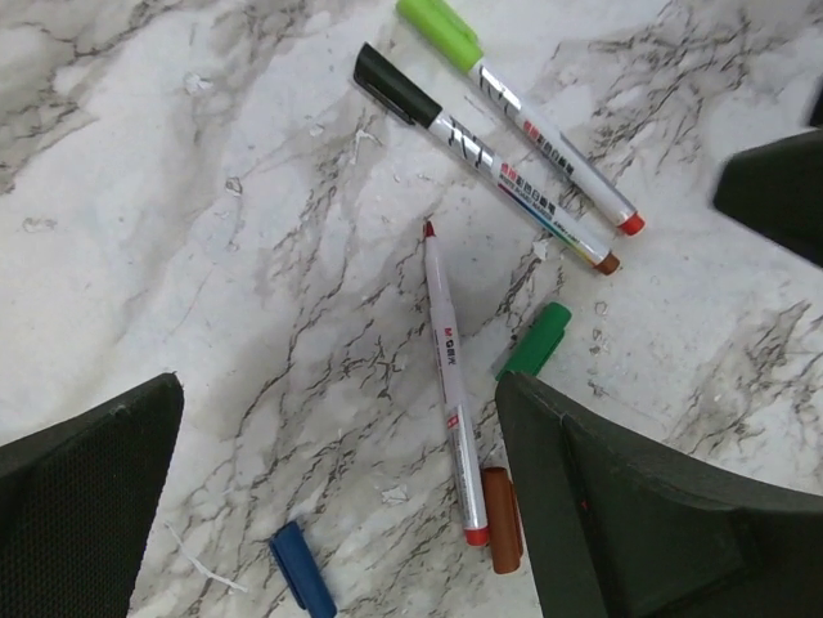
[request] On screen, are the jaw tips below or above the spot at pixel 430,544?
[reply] above
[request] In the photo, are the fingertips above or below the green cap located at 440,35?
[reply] below
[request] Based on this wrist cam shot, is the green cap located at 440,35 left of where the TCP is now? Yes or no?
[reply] no
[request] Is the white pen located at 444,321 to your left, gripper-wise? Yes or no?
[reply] no
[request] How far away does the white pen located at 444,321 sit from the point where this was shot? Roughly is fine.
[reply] about 0.23 m
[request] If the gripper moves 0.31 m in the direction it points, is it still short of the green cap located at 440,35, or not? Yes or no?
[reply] no
